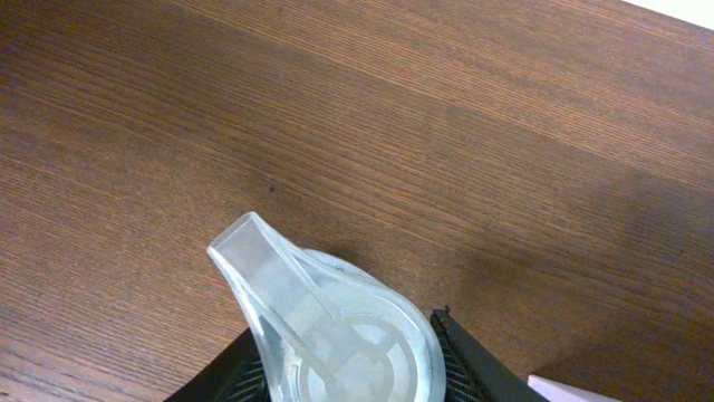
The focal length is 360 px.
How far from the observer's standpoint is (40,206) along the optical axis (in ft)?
0.783

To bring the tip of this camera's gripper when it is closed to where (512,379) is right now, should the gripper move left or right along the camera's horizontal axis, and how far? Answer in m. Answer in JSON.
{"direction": "right", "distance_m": 0.027}

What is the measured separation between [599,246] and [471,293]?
0.101m

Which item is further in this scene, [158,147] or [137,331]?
[158,147]

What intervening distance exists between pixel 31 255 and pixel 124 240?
5.7cm

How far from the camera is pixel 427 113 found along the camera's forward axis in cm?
27.2

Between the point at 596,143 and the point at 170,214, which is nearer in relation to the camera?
the point at 170,214

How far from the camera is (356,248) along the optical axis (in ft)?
0.800

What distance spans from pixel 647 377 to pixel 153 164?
0.360 m

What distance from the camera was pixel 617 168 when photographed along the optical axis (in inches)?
10.61

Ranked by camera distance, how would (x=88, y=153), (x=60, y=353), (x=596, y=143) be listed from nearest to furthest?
(x=60, y=353) → (x=88, y=153) → (x=596, y=143)

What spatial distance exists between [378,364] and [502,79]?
0.269m

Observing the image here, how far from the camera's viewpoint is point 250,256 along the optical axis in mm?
79

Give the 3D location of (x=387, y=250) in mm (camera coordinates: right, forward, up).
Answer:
(20, 245, -33)

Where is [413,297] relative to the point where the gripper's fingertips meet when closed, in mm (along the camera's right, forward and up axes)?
(37, 143, -29)

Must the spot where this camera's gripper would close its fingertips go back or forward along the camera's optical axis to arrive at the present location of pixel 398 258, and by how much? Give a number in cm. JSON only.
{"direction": "forward", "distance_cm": 14.9}

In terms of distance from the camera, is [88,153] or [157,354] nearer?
[157,354]

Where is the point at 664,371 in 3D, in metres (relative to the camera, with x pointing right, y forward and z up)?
(0.201, 0.235, -0.111)

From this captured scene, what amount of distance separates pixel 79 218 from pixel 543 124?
336mm

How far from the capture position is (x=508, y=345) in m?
0.234

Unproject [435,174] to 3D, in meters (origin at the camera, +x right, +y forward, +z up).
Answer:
(0.056, 0.260, 0.019)

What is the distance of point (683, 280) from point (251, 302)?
307 mm

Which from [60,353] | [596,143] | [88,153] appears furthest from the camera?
[596,143]

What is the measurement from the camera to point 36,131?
0.826 feet

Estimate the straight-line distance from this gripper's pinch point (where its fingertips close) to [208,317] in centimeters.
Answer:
16.7

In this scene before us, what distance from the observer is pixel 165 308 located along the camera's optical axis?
227 mm

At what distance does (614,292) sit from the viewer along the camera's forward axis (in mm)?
246
